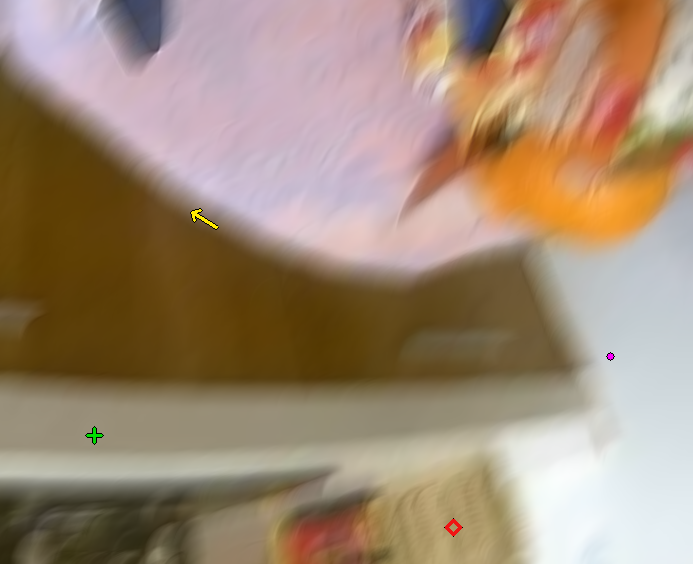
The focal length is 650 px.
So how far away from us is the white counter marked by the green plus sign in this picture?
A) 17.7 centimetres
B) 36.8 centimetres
B) 36.8 centimetres

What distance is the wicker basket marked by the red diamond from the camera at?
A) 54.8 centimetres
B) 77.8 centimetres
B) 77.8 centimetres

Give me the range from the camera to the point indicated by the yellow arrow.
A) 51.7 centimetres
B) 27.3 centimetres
A) 51.7 centimetres

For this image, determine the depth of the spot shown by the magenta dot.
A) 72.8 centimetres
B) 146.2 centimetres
A) 72.8 centimetres

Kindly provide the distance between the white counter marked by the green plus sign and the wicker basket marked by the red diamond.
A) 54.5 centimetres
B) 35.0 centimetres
A) 54.5 centimetres

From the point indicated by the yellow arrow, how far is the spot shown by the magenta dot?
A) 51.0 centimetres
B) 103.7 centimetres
A) 51.0 centimetres

